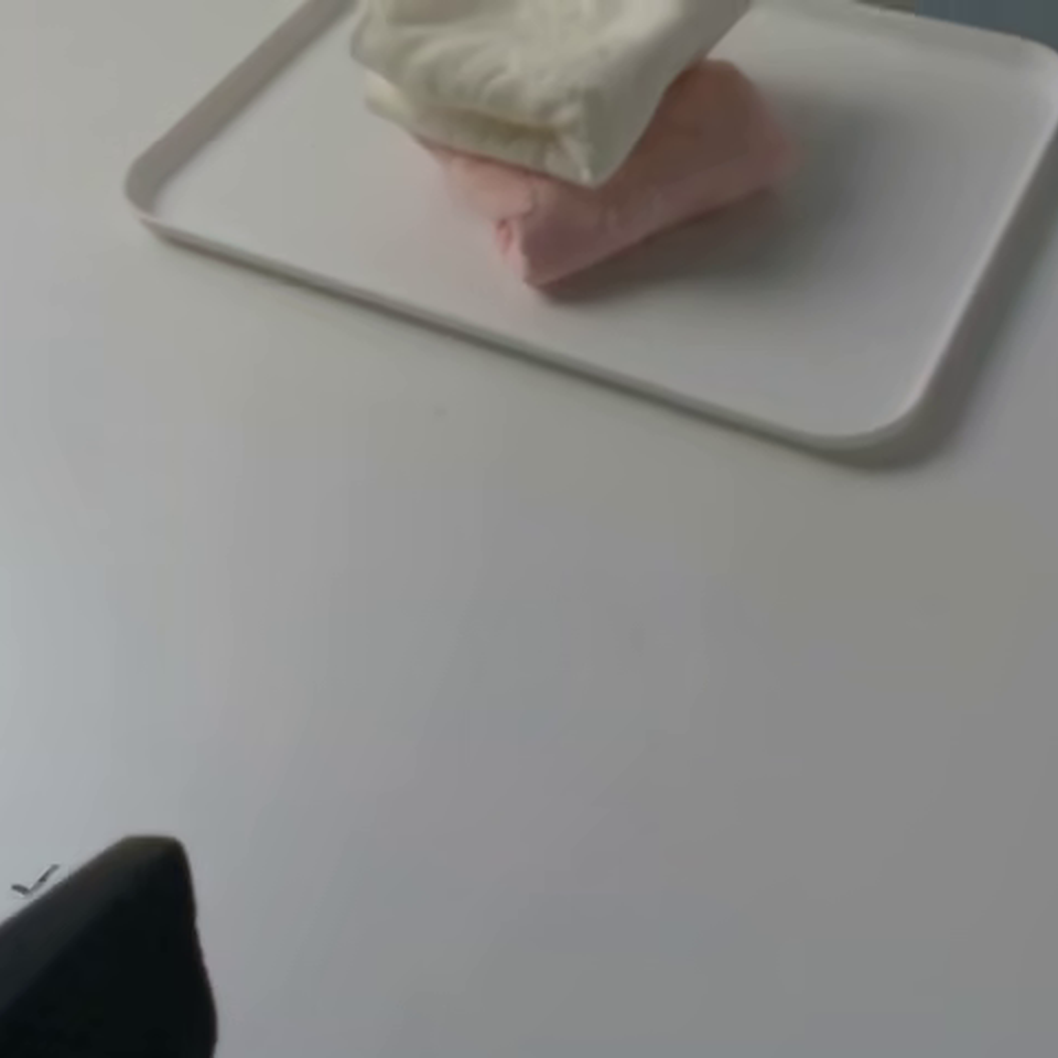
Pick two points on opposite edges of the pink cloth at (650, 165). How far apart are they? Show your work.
Physical size ≈ 12.2 cm
Opposite edges: (487, 217), (777, 125)
Size in pixels = √((777 - 487)² + (217 - 125)²) = 304 px
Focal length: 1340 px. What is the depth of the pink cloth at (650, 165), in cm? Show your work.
Depth = focal length · physical size / size in pixels = 1340 · 12.2 / 304 = 53.8 cm
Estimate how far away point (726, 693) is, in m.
0.428
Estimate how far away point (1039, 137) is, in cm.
56.0
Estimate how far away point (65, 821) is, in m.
0.415
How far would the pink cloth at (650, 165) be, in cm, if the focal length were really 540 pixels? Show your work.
Depth = focal length · physical size / size in pixels = 540 · 12.2 / 304 = 21.7 cm
